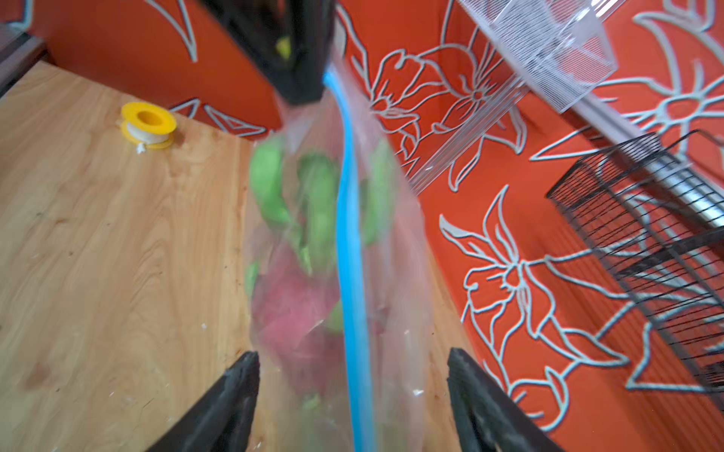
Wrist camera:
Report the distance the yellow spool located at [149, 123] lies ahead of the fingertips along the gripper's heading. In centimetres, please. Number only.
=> 31
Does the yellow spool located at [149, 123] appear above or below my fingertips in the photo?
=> above
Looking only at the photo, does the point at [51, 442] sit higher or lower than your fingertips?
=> lower
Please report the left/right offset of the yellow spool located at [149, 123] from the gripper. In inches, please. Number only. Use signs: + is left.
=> +11
